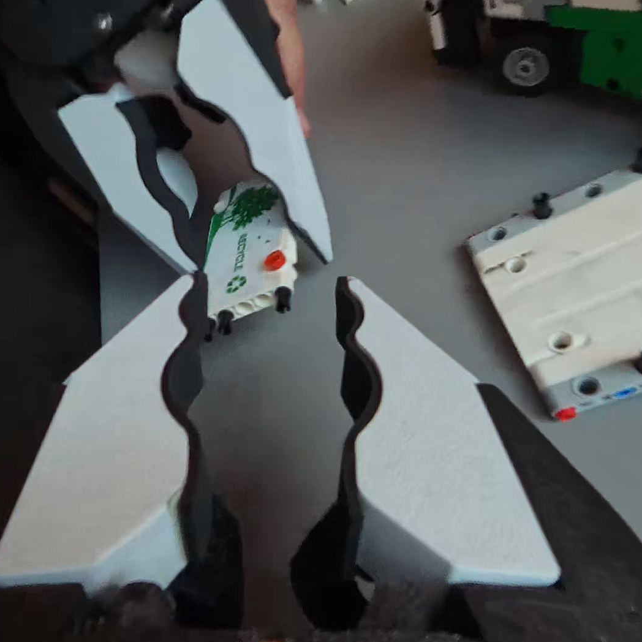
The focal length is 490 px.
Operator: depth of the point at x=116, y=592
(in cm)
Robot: 6.1
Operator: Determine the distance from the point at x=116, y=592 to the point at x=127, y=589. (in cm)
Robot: 0.4
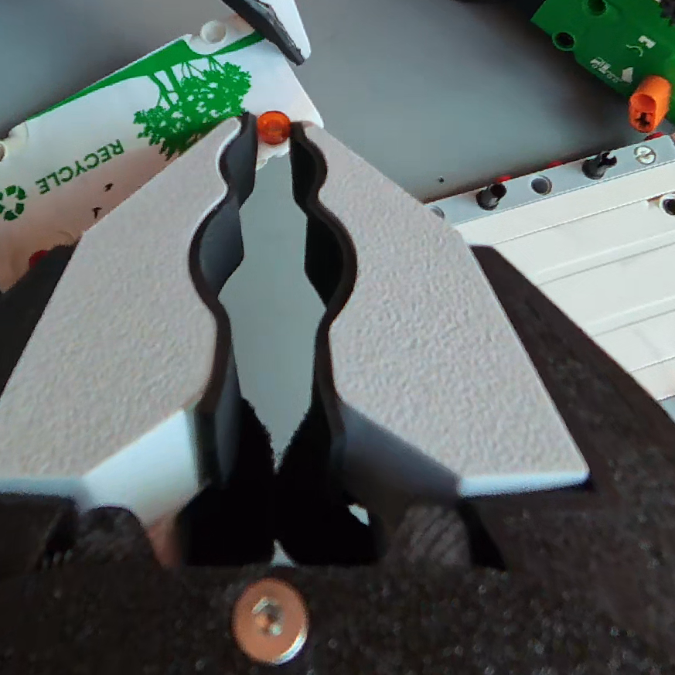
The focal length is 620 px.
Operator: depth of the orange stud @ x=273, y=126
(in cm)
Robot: 12.9
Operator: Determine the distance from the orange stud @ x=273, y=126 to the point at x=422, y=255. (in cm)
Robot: 5.5
